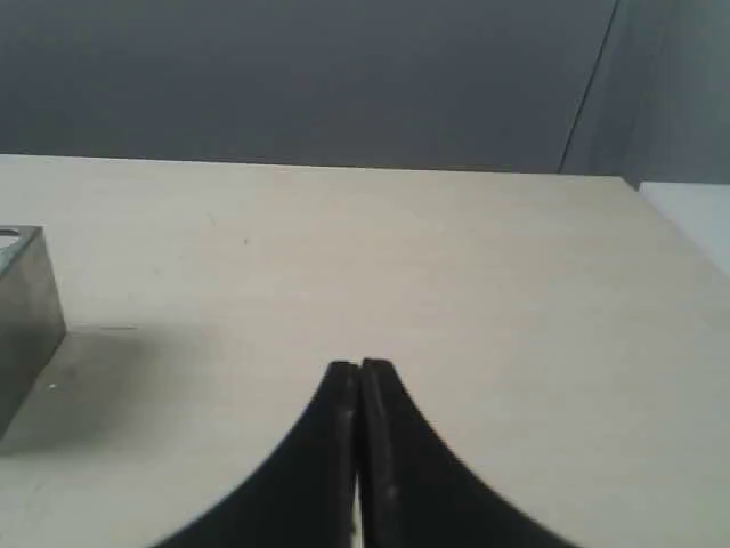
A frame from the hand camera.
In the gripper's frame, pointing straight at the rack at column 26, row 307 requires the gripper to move down.
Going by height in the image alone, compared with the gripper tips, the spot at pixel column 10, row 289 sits higher.
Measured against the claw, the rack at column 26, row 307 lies left.
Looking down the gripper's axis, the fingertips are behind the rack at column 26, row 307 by 0.21 meters.
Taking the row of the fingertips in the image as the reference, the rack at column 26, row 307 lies above it.
